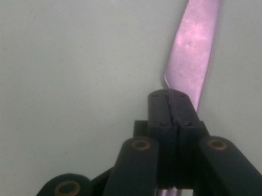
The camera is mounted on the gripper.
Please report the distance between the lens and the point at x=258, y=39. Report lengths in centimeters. Its depth is about 11.7 centimeters.
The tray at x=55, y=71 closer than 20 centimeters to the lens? Yes.
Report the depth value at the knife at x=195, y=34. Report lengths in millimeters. Looks like 119 millimeters.
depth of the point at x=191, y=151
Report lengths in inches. Somewhere near 3.0 inches.
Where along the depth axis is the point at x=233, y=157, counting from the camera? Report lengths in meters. Depth: 0.063 meters.
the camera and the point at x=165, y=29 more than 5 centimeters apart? Yes.
